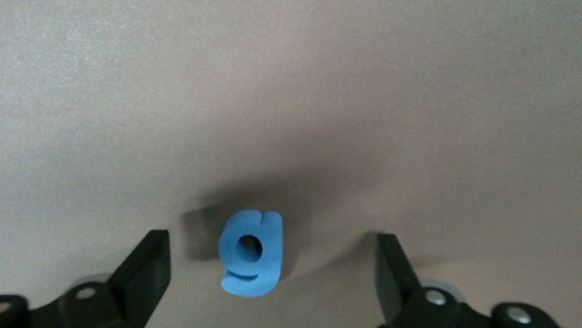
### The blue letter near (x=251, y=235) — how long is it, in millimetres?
34

